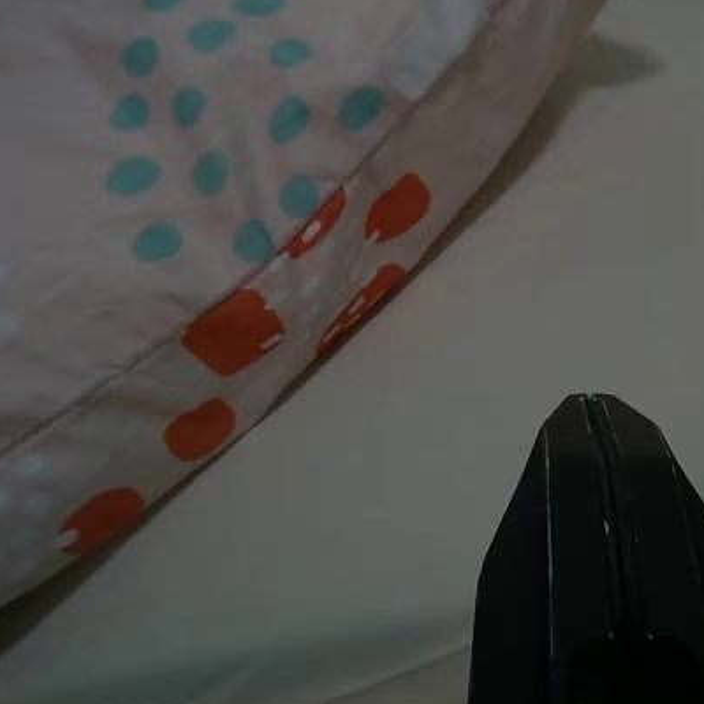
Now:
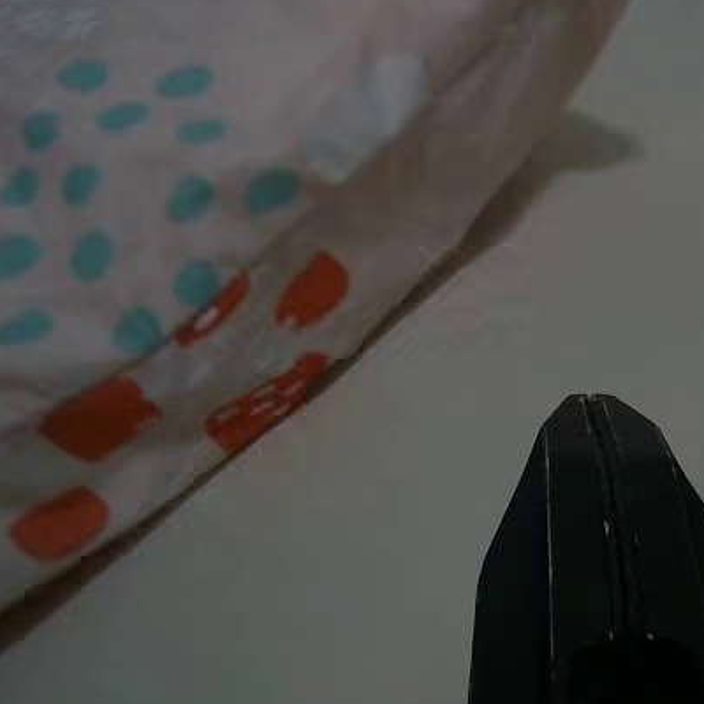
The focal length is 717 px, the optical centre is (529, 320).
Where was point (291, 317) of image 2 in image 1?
[376, 231]
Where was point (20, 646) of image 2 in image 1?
[173, 534]
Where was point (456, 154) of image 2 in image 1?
[509, 70]
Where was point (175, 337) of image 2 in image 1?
[286, 249]
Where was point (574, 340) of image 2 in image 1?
[622, 240]
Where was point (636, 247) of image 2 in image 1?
[663, 155]
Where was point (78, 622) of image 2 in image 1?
[220, 510]
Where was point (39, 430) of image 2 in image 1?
[183, 340]
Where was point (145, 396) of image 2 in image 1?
[267, 305]
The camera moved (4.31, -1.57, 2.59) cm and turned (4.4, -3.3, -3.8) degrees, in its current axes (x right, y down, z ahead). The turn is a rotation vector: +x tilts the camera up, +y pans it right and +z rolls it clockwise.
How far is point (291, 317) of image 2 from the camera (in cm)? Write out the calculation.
In image 1: (376, 231)
Lens distortion: small
Without the rotation = (376, 231) rotated by (-4.4, 3.3, 3.8) degrees = (424, 279)
Parallax in x = 424 - 291 = 133 px
Pixels from centre = 424 - 529 = -105 px
Depth = (focal length * move right - pixels from centre * move ahead) / parallax = (717 * 4.31 - (-105) * 2.59) / 133 = (3090.27 - (-271.95)) / 133 = 3362.22 / 133 = 25.3 cm
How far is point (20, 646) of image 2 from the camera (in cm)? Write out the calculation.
In image 1: (173, 534)
Lens distortion: small
Without the rotation = (173, 534) rotated by (-4.4, 3.3, 3.8) degrees = (200, 566)
Parallax in x = 200 - 20 = 180 px
Pixels from centre = 200 - 529 = -329 px
Depth = (focal length * move right - pixels from centre * move ahead) / parallax = (717 * 4.31 - (-329) * 2.59) / 180 = (3090.27 - (-852.11)) / 180 = 3942.38 / 180 = 21.9 cm
